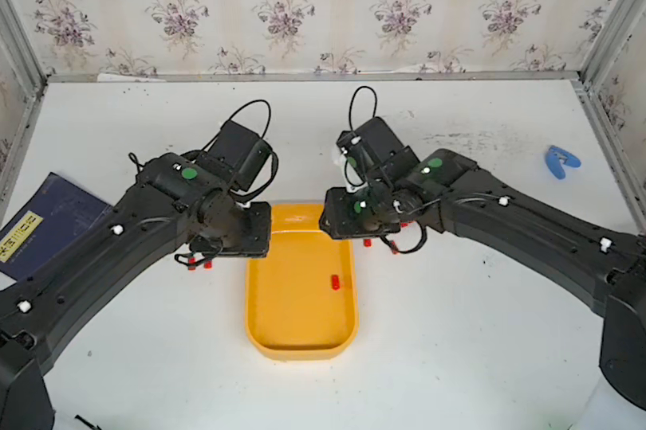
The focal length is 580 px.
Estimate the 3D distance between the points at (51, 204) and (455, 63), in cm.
85.7
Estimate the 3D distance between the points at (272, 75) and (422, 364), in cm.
66.2
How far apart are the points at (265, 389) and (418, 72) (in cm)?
73.0
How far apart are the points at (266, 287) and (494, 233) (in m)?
0.46
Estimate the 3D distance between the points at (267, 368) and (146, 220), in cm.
43.3
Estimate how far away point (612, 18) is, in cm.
115.8
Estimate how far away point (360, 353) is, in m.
0.87
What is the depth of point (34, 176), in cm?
107.9
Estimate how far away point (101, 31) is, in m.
1.17
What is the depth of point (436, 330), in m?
0.89
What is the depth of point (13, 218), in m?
0.98
